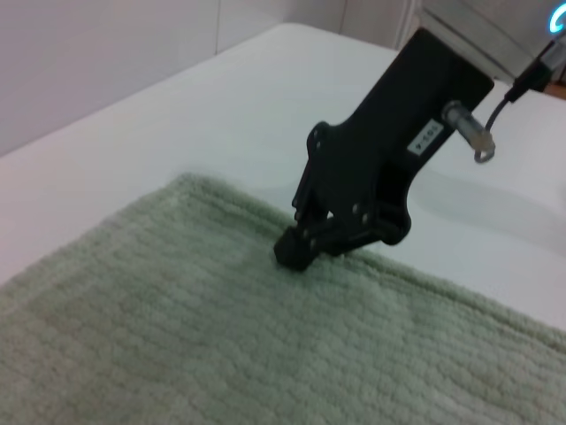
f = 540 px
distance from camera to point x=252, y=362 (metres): 0.256
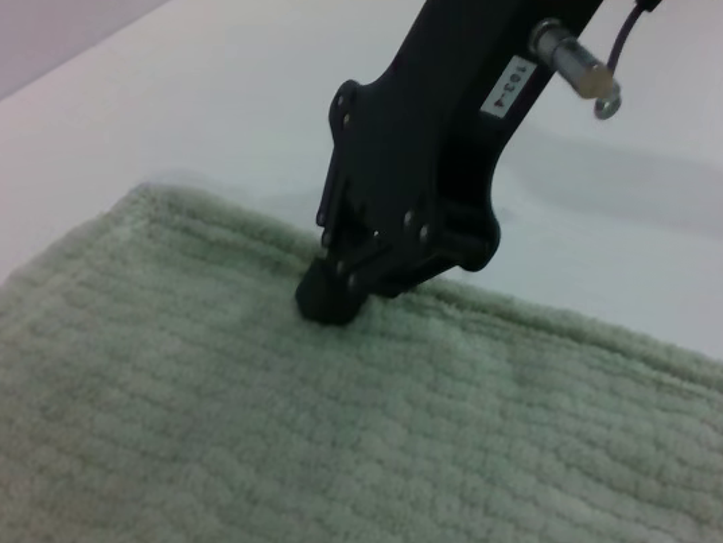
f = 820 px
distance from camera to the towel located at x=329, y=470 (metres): 0.245
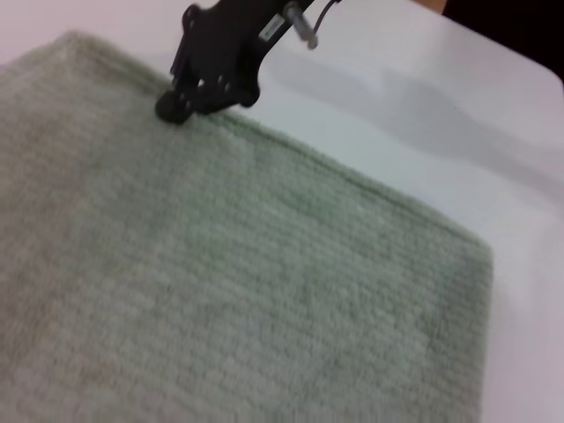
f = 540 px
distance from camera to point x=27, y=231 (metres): 0.300
